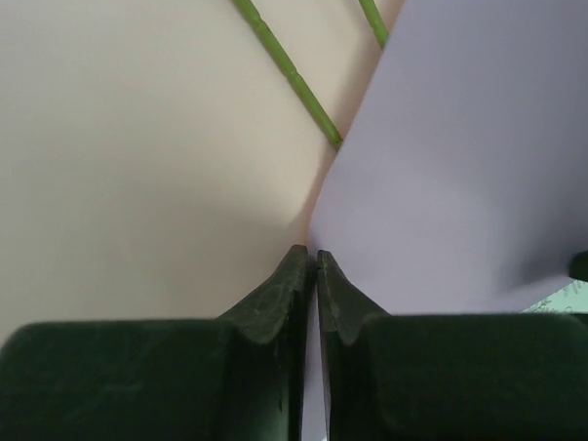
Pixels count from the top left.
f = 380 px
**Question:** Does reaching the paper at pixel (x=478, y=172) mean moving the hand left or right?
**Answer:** Right, as far as I can tell.

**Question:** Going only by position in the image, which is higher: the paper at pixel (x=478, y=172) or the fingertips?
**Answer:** The paper at pixel (x=478, y=172) is higher in the image.

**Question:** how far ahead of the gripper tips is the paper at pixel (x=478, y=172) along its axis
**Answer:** 45 mm in the pointing direction.

